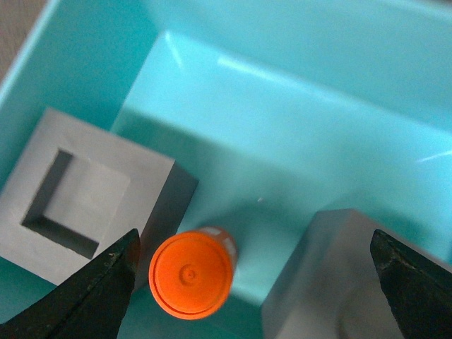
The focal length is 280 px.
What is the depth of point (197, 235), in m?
0.153
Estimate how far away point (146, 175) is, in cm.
16.0
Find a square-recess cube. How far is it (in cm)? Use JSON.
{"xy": [84, 202], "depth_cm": 17.5}
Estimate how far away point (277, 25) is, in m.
0.191
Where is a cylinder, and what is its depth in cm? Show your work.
Pixel: (191, 274)
Endpoints: (192, 230), (192, 319)
Size in the image = 319 - 230 = 89 px
Physical size ≈ 4.6 cm
Distance from the camera = focal length × physical size / size in the image = 280 × 4.6 / 89 = 14.5 cm
